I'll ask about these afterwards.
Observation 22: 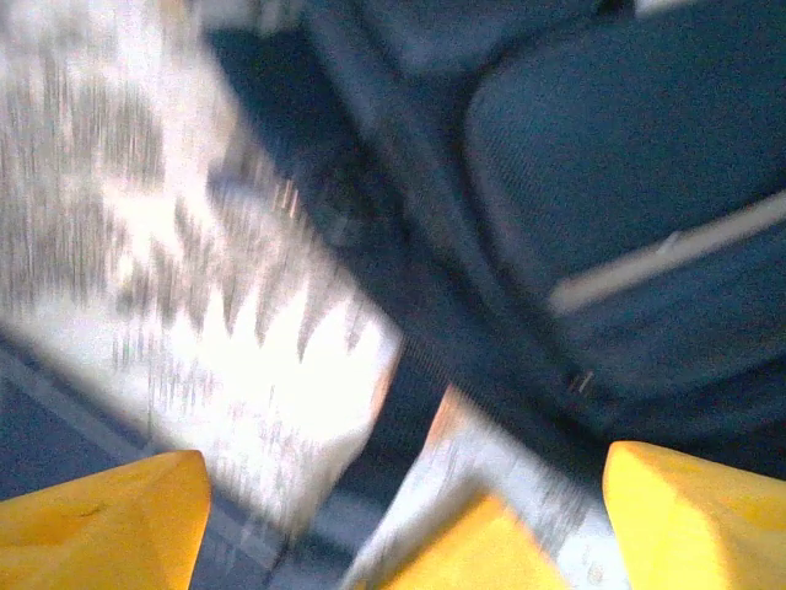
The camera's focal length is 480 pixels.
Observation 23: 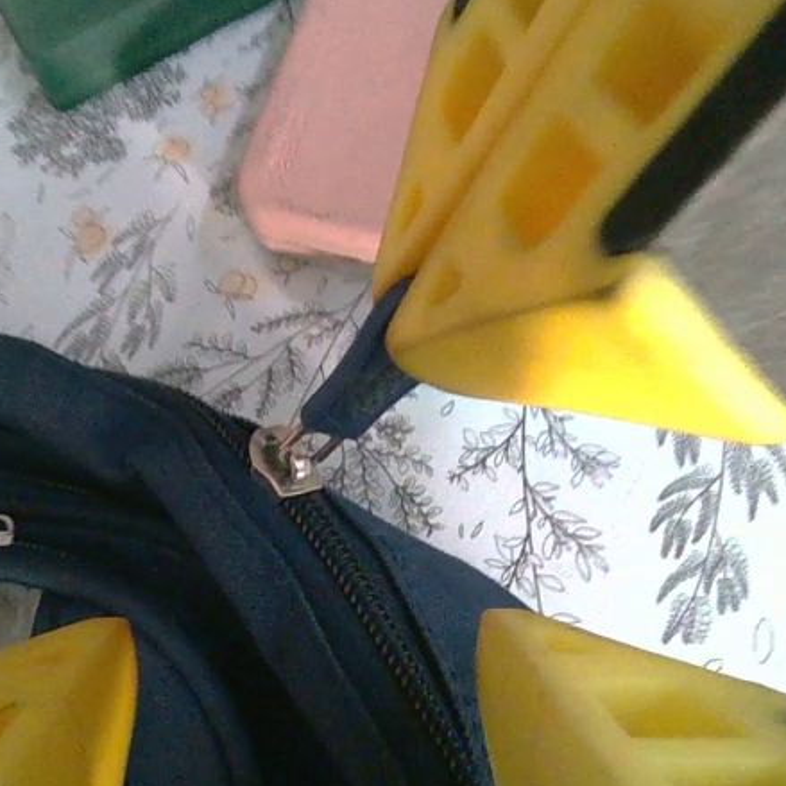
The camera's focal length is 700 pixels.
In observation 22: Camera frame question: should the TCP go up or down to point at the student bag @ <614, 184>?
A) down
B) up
B)

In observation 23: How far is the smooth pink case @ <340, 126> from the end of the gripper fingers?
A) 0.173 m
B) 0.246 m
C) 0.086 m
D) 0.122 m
A)

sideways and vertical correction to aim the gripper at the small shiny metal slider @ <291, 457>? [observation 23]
left by 0.002 m, then up by 0.015 m

